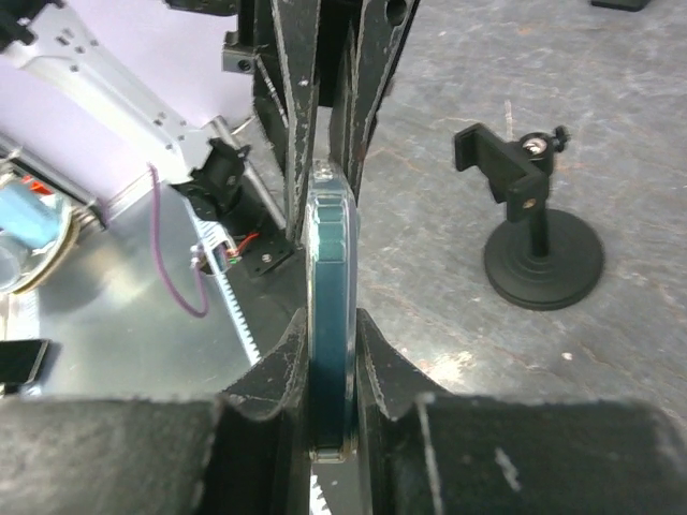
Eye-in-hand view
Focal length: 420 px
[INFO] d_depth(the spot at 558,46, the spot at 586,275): 16 cm
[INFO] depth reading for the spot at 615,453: 3 cm
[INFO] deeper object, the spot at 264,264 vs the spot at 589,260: The spot at 264,264
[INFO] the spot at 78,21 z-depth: 38 cm
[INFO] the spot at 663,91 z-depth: 47 cm
